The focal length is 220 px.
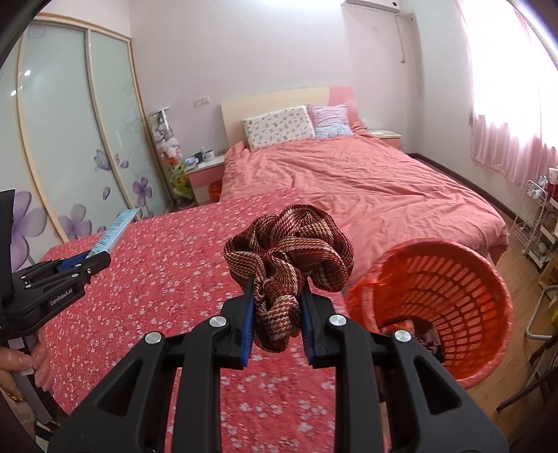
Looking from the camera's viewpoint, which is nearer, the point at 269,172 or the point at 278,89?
the point at 269,172

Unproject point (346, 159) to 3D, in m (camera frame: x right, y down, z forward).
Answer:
(0.486, -0.493, 1.449)

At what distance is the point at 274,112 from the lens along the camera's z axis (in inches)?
74.99

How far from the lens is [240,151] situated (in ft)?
6.178

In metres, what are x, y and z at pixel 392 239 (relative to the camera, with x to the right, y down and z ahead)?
(0.392, 0.040, 0.672)

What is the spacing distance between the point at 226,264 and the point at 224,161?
1.728 metres

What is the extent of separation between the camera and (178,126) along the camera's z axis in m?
1.956

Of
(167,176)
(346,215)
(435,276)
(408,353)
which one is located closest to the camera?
(408,353)

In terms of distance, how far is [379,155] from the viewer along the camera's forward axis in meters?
1.435

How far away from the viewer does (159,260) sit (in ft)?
1.272

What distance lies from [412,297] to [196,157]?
222.2 centimetres

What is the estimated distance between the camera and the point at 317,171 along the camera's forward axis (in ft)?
4.325

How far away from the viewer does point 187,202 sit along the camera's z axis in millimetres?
2236

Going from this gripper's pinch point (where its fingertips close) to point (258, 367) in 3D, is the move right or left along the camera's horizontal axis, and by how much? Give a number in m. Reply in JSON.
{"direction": "left", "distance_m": 0.024}

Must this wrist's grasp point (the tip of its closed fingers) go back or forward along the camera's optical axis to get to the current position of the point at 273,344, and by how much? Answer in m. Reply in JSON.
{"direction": "back", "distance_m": 0.044}

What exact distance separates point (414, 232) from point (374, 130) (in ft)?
6.843

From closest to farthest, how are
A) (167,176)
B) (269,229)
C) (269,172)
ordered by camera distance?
(269,229) < (269,172) < (167,176)

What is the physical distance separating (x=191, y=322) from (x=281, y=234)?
0.231 meters

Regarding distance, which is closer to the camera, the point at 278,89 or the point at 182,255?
the point at 182,255

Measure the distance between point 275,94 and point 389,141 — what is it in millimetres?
1333

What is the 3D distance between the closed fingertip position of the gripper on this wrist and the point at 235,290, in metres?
0.194

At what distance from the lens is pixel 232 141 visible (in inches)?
81.11

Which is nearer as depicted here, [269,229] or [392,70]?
[269,229]

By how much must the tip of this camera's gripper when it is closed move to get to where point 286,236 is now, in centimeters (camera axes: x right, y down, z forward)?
(0.3, -3.2, -1.8)

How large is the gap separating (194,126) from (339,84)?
1668 millimetres

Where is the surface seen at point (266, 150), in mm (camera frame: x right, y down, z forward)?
(-107, -695, 1838)

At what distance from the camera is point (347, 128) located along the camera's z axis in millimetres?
1977
